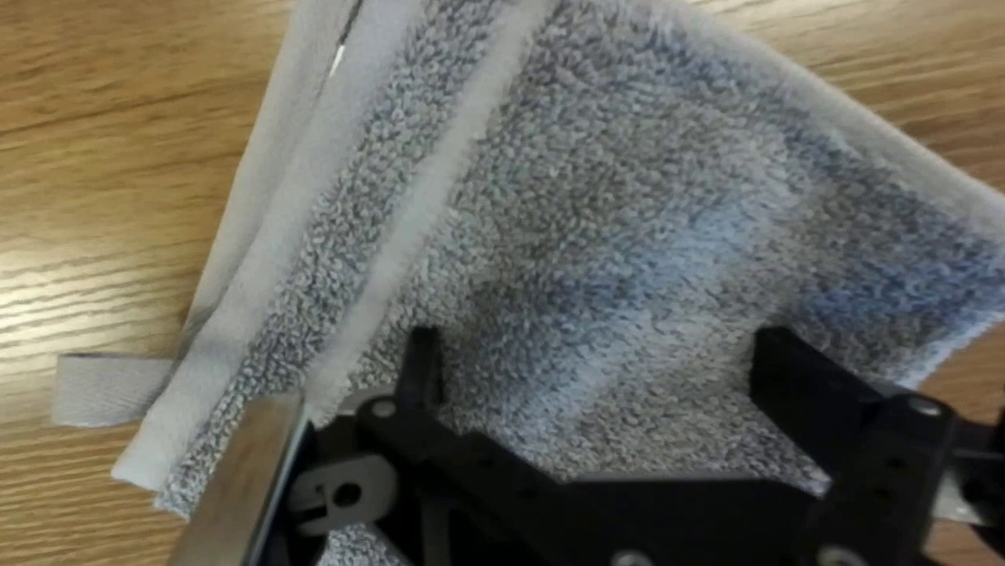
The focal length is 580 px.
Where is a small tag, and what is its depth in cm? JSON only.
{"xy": [113, 388], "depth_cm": 17.1}
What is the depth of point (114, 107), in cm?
15.6
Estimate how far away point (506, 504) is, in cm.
8.3
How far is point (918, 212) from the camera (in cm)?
14.6
